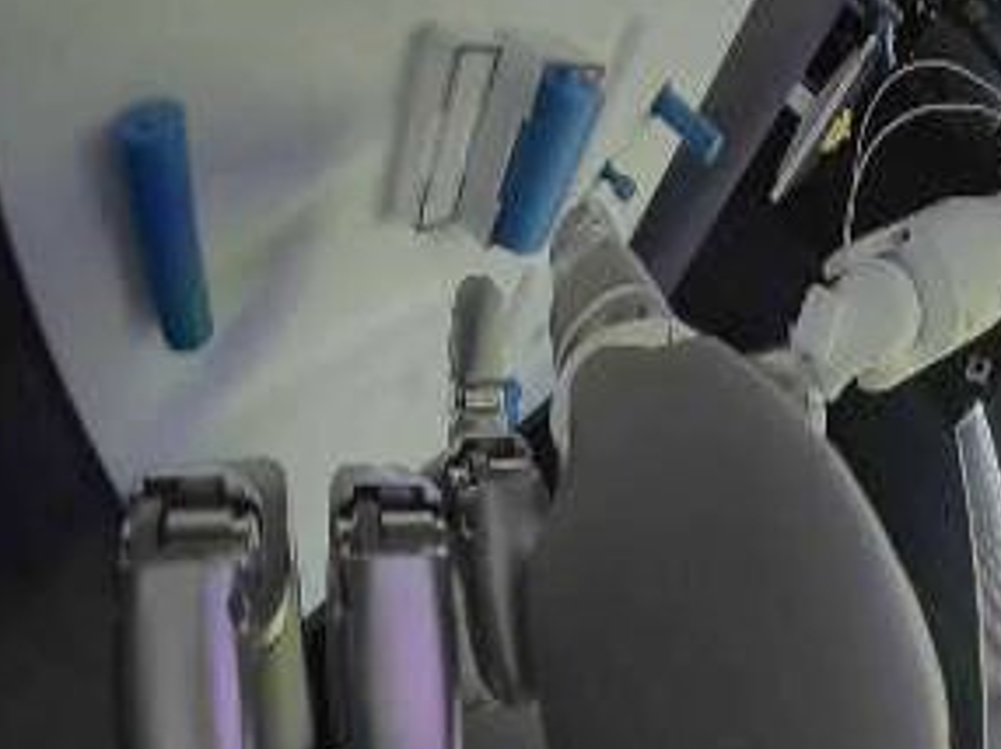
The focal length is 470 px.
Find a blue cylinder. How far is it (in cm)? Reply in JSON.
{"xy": [558, 131], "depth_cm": 15.3}
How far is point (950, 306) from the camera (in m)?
0.34
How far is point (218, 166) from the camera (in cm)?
8.9
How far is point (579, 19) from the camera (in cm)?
16.3
